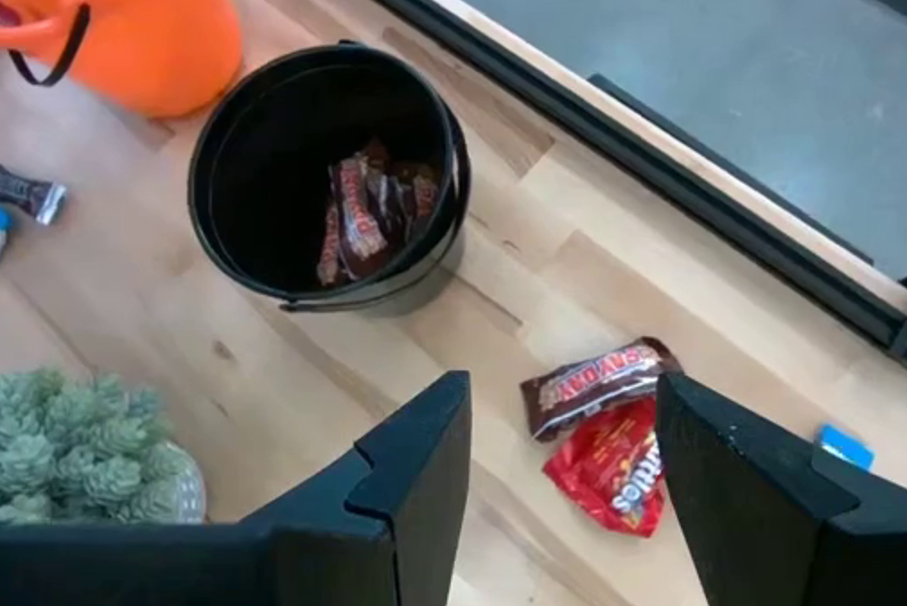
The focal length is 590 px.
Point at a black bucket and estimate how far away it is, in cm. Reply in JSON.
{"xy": [336, 96], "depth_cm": 35.2}
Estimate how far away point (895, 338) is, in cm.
33.9
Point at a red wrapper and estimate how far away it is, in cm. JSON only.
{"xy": [604, 468], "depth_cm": 35.0}
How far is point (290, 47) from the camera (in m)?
0.47
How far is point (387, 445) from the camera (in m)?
0.08
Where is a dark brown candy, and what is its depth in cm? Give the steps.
Pixel: (607, 380)
Opposite edges: (528, 414), (669, 351)
Span in the image = √((669 − 528)² + (414 − 351)²) = 154 px
Physical span ≈ 9.5 cm
Distance from the camera = focal length × physical span ÷ span in the image = 590 × 9.5 ÷ 154 = 36.4 cm
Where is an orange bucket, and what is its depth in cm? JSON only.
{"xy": [144, 40], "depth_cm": 36.7}
